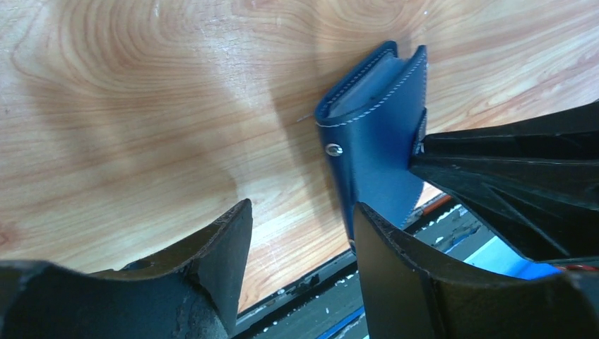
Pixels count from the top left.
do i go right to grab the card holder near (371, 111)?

yes

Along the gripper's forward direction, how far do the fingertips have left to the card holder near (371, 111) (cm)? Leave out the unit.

2.1

